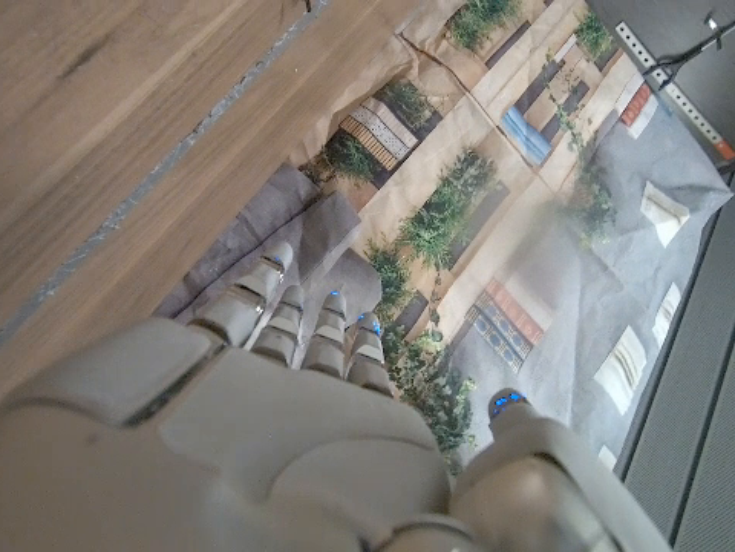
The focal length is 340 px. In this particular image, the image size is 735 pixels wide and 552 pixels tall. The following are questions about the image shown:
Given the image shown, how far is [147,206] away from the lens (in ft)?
0.968

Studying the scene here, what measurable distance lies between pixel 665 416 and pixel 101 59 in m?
2.011

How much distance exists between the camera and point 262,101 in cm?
36.6

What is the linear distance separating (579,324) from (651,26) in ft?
6.221

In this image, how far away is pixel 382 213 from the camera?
607 mm

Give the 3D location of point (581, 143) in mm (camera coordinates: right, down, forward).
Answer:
(472, -271, 796)

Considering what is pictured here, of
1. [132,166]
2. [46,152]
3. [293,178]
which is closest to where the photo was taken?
[46,152]

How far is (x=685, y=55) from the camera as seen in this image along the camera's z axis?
1786 millimetres

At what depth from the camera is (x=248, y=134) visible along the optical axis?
39.0 cm

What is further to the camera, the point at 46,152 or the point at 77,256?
the point at 77,256

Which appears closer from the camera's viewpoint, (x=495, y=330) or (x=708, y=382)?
(x=495, y=330)

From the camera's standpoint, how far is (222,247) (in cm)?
54.1

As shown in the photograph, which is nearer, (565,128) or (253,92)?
(253,92)

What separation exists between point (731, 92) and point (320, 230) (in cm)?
235.8

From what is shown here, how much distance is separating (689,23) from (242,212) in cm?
227.7

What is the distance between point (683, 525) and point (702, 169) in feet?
3.703

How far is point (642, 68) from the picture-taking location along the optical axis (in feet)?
6.333

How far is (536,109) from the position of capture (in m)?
0.767

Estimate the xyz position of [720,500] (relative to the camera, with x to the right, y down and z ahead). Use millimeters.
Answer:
(1212, 716, 1217)

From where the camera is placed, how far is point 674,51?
1.814 metres

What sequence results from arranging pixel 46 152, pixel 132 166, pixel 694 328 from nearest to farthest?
pixel 46 152 < pixel 132 166 < pixel 694 328

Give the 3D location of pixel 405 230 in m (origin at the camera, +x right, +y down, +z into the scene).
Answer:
(0.065, -0.073, 0.617)

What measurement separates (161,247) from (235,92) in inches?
7.11
